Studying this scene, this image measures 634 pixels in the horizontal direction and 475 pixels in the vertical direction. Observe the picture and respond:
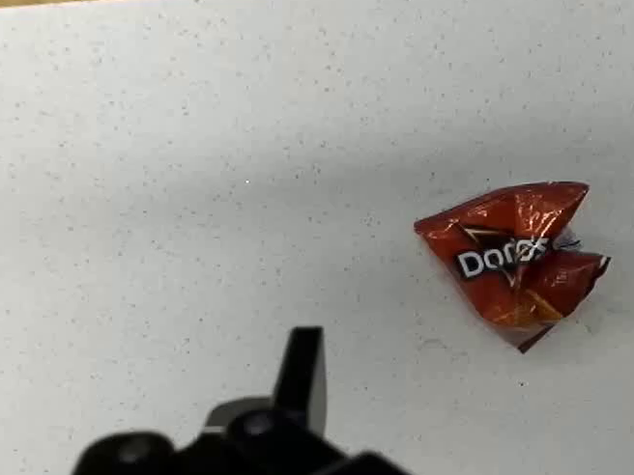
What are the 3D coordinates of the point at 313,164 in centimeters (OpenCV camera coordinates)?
(-0.2, -5.3, 52.5)

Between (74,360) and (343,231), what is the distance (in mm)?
228

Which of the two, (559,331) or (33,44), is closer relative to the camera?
(33,44)

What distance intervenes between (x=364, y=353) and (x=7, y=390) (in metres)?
0.28

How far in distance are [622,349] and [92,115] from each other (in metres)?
0.47

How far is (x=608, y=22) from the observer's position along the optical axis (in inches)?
20.23

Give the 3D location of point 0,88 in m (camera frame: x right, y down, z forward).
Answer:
(-0.205, -0.096, 0.490)

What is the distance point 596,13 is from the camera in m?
0.51

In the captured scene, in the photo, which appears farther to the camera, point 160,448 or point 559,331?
point 559,331

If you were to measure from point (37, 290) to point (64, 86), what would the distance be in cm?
14.9

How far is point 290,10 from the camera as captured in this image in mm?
492

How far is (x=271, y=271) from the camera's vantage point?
1.796ft

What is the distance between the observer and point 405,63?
510 mm

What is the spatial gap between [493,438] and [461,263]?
19.9 cm

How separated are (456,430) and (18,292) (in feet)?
1.22

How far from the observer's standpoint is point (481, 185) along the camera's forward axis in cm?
54.2

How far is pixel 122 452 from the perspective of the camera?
0.11m

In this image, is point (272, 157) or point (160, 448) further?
point (272, 157)

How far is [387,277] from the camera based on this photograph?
55.8cm

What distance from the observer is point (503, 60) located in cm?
51.5

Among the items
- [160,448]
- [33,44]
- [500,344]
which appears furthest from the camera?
[500,344]

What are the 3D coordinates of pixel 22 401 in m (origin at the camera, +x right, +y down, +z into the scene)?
(-0.225, 0.127, 0.562)

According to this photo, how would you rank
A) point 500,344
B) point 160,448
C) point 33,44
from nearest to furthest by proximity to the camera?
point 160,448, point 33,44, point 500,344
